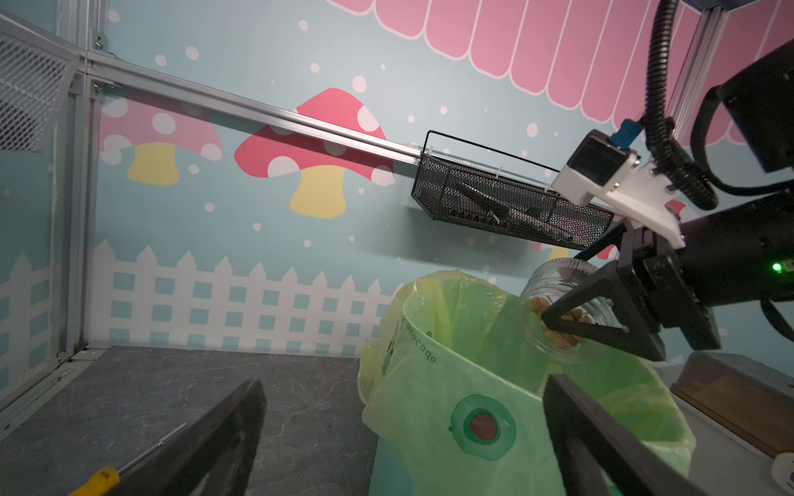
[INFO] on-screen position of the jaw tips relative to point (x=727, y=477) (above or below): above
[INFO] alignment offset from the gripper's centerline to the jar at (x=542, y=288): 13.3 centimeters to the right, 6.8 centimeters down
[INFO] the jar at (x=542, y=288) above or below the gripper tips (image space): above
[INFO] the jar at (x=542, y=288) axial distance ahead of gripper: 15.2 centimeters
